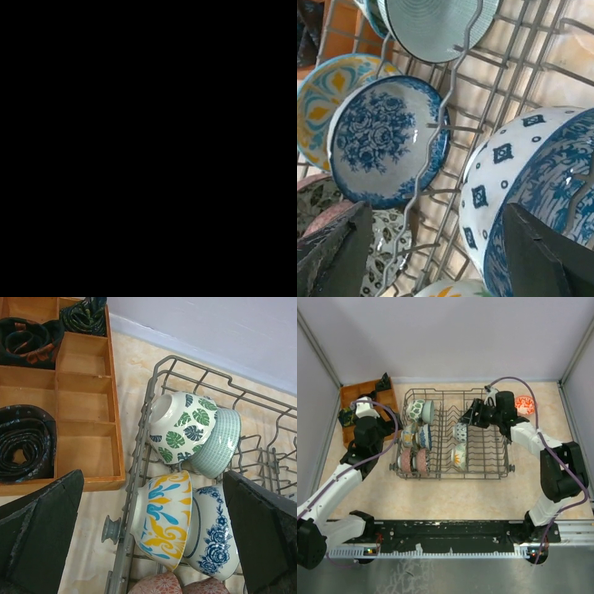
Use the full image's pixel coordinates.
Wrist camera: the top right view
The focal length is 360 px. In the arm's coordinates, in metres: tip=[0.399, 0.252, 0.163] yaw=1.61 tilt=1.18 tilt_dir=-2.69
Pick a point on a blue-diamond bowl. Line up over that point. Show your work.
Blue-diamond bowl: at (515, 164)
Spot straight below the gripper: (475, 206)
Gap right in the picture ≈ 0.022 m
Gap up in the picture ≈ 0.018 m
Picture right, in the arm's axes = (cos(yaw), sin(yaw)) = (cos(1.61), sin(1.61)) = (-0.039, 0.999)
Picture up, in the arm's axes = (-sin(yaw), cos(yaw)) = (-0.999, -0.039)
Move = gap right · picture right + gap up · picture up = 0.022 · (-0.039, 0.999) + 0.018 · (-0.999, -0.039) = (-0.019, 0.021) m
Goal = tip + move = (0.399, 0.252) + (-0.019, 0.021) = (0.380, 0.273) m
Distance to move = √((-0.019)² + 0.021²) = 0.028 m
Lined up before moving (within 0.02 m)? 0.028 ≥ 0.02, so no
